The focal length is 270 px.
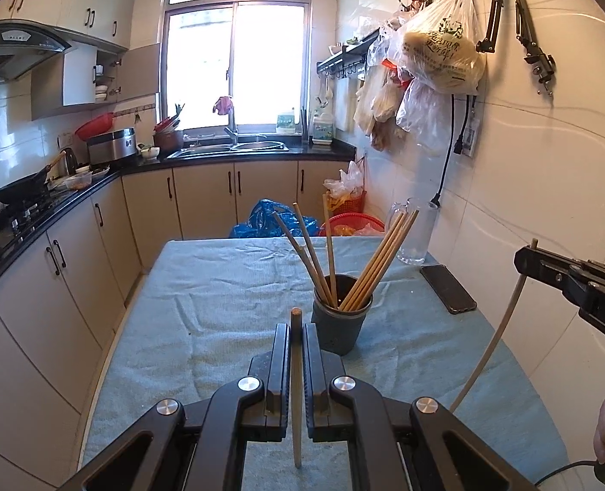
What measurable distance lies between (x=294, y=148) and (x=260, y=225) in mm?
770

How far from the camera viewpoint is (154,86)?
1.496 m

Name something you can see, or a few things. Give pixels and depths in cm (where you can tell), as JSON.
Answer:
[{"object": "worktop", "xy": [213, 286], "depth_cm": 50.0}, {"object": "single chopstick", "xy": [297, 389]}]

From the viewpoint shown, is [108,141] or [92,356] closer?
[92,356]

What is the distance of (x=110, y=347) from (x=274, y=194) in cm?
129.2

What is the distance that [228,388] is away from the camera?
6.9cm

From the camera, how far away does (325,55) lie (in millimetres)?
1629

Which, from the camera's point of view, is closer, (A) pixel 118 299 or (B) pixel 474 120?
(B) pixel 474 120

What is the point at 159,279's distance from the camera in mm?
500

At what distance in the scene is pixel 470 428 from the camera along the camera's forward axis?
24.7 centimetres

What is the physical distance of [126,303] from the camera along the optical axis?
134.7 cm

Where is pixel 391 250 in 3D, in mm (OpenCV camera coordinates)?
(118, 5, 341)

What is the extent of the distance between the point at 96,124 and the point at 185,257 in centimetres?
161.4

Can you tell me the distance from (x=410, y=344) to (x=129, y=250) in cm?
166.1

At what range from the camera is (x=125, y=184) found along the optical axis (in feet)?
4.328

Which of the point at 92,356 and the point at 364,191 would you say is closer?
the point at 92,356

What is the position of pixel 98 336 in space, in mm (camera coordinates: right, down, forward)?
(-1016, 435, 969)

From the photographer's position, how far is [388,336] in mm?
411
